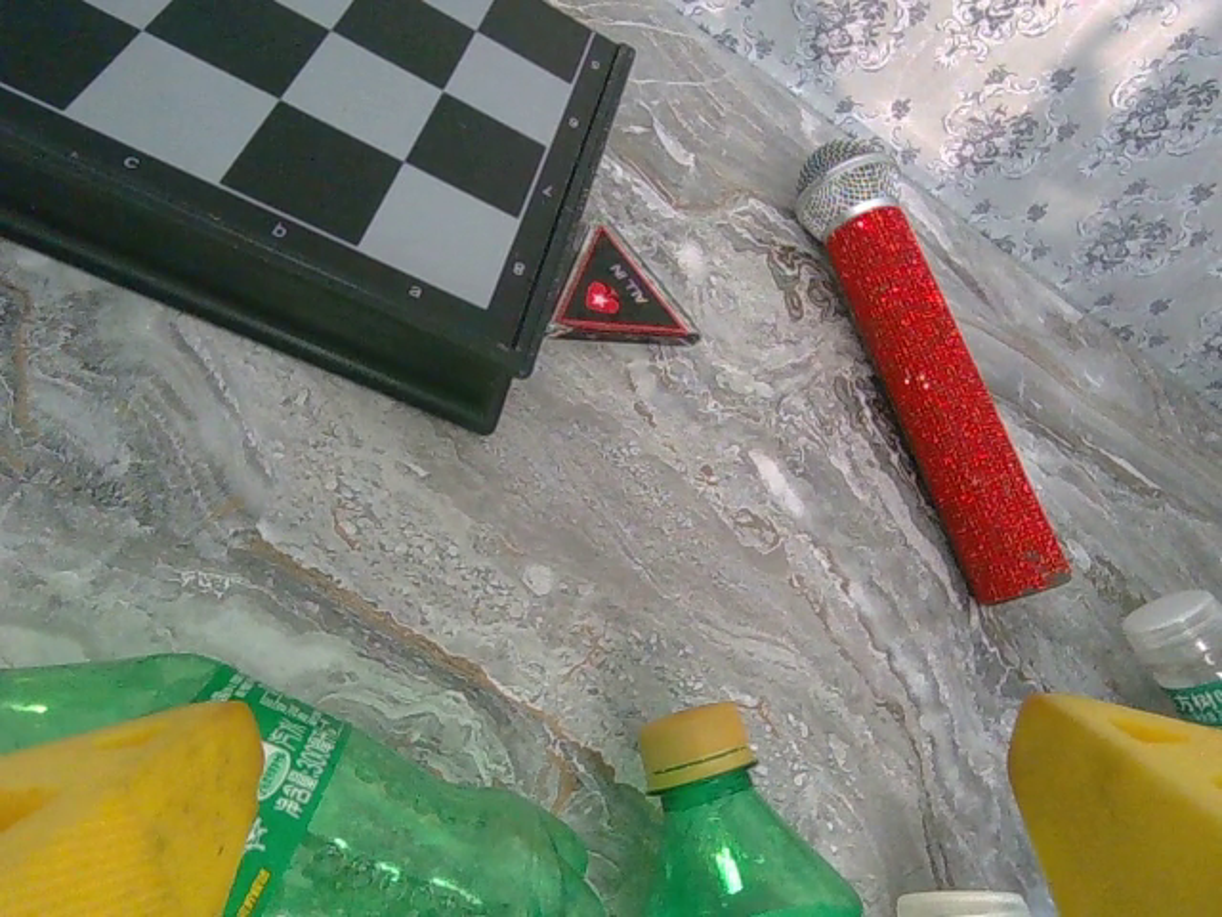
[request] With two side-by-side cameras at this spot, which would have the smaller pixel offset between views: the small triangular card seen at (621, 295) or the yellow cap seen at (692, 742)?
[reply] the small triangular card
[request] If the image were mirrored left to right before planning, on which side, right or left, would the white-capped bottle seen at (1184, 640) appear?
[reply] left
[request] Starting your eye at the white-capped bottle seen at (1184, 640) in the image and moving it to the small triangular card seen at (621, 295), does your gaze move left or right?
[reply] left
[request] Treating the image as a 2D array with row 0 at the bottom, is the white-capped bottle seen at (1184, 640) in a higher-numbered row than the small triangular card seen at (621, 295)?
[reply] no
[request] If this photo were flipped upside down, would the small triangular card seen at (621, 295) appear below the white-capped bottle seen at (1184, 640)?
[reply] yes
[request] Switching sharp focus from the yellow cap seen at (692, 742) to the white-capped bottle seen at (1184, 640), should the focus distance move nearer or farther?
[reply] farther
